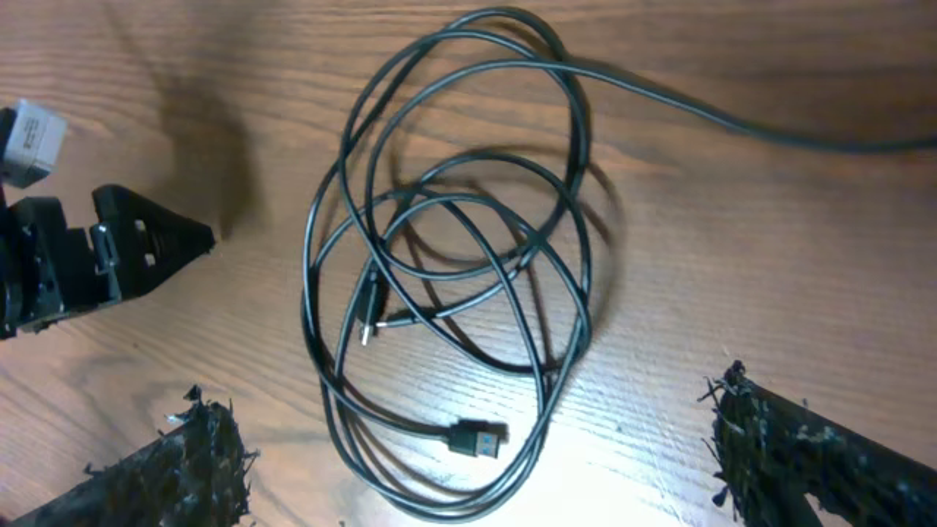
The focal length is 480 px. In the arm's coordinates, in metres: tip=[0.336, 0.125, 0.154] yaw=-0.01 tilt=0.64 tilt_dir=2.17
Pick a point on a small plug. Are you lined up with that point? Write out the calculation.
Small plug: at (473, 438)
Going straight down, the gripper lands at: (589, 354)
Error right in the image ≈ -0.062 m
Error up in the image ≈ -0.048 m
Image right, in the arm's axes = (cos(yaw), sin(yaw)) = (cos(-0.01), sin(-0.01)) = (1.000, -0.010)
Image up, in the arm's axes = (-sin(yaw), cos(yaw)) = (0.010, 1.000)
Move = error right × image right + error up × image up = -0.062 × (1.000, -0.010) + (-0.048) × (0.010, 1.000) = (-0.062, -0.047) m
Target = tip + move = (0.336, 0.125) + (-0.062, -0.047) = (0.274, 0.078) m
Distance to move = √((-0.062)² + (-0.047)²) = 0.078 m
Lined up (within 0.02 m)? 0.078 ≥ 0.02, so no
